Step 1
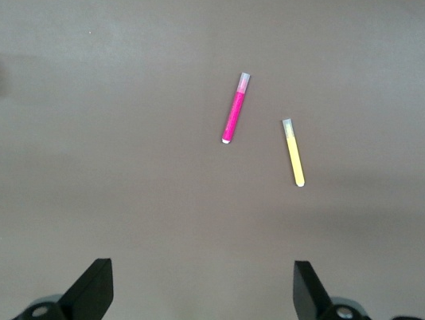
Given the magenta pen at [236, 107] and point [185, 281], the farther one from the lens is point [185, 281].
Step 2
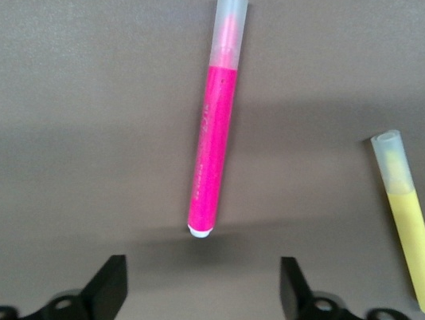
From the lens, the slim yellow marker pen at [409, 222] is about 177mm away.
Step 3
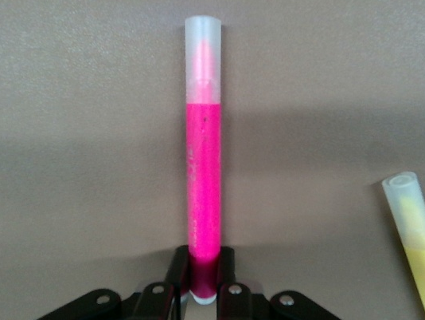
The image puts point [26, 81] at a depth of 143mm.
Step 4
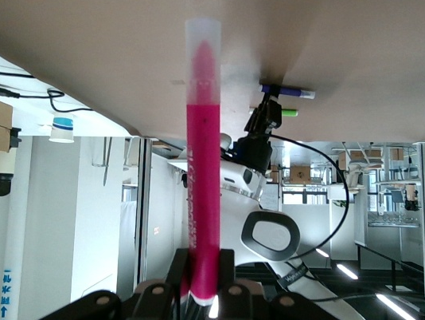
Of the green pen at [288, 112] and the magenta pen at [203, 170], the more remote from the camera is the green pen.
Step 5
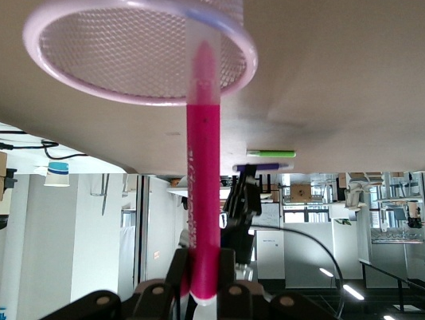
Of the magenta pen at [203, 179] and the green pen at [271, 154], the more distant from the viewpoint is the green pen.
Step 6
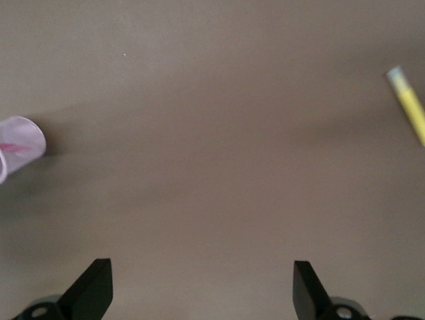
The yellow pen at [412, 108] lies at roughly 424mm from the camera.
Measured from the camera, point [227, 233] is 580mm away.
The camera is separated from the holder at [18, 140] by 506mm.
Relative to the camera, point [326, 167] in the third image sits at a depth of 147mm.
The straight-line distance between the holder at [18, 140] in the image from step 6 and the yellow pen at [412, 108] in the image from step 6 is 605mm.
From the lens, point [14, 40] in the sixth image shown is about 510mm away.
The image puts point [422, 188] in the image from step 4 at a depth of 1254mm.
